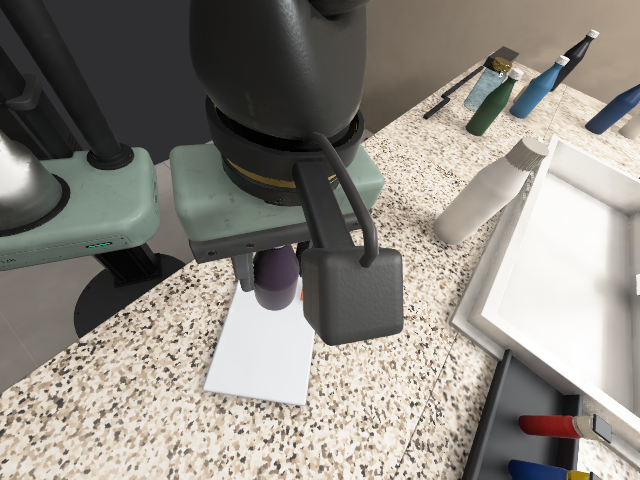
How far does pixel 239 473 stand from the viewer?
11.16 inches

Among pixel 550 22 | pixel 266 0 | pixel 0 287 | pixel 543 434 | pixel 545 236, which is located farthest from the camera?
pixel 550 22

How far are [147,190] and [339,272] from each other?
0.643 metres

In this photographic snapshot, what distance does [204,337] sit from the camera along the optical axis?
352 millimetres

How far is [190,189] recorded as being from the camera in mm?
115

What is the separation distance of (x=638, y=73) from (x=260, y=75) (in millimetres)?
2165

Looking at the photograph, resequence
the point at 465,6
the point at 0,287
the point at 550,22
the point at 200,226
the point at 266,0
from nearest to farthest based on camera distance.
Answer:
the point at 266,0 < the point at 200,226 < the point at 0,287 < the point at 550,22 < the point at 465,6

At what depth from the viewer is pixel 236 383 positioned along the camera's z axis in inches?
12.63

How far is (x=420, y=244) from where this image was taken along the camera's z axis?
20.42 inches

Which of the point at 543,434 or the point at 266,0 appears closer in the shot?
the point at 266,0

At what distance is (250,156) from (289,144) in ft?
0.051

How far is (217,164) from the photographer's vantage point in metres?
0.127

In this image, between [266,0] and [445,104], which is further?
[445,104]

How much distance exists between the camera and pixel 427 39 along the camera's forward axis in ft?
5.688

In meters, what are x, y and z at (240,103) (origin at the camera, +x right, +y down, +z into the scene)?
(-0.024, -0.042, 0.078)

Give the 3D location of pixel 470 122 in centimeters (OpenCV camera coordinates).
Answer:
(47.3, -36.9, 80.4)

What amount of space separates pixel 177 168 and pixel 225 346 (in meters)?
0.288

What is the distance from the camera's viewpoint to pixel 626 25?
1224 millimetres

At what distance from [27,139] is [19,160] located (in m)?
0.133

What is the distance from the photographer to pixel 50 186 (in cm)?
47.8

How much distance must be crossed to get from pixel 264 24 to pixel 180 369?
1.248 ft

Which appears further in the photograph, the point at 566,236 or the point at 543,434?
the point at 566,236

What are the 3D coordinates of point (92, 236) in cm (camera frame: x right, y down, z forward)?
(-43.9, -0.7, 49.4)
